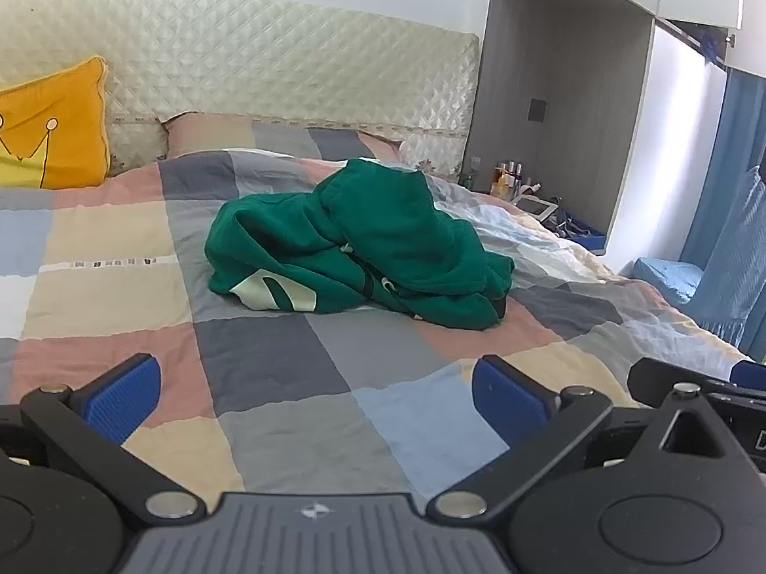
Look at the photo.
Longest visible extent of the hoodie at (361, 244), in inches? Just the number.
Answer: 18.7
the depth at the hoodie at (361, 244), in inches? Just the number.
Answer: 31.8
